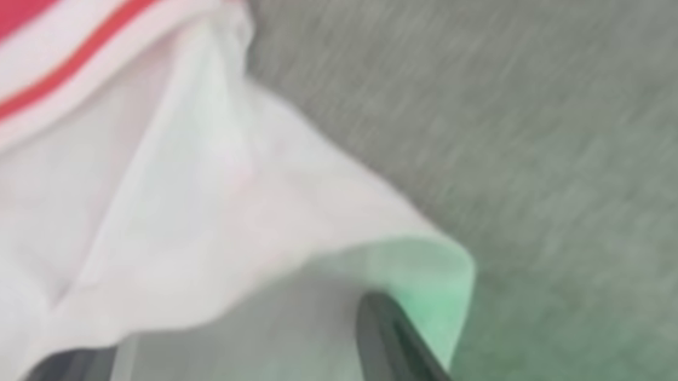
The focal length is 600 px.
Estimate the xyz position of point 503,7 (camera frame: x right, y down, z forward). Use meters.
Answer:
(0.027, -0.031, 0.108)

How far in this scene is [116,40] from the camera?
0.095 m

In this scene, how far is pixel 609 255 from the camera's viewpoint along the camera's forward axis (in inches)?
4.21

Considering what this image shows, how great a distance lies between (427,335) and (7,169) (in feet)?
0.262

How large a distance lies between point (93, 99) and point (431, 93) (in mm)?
58

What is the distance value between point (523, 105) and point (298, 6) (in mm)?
42

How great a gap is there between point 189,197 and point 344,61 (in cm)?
3.7

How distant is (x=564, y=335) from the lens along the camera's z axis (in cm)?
10.7

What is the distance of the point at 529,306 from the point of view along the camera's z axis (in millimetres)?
108

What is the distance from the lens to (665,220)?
0.106m

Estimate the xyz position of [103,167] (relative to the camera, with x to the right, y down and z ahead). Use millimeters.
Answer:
(-41, -4, 99)

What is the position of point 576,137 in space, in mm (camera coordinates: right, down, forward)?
(38, -9, 107)

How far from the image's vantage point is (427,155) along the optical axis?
0.355 feet

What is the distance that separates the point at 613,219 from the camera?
0.351 feet

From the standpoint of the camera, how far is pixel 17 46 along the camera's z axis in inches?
3.89

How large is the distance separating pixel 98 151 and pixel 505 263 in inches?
2.84

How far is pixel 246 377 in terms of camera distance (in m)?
0.102
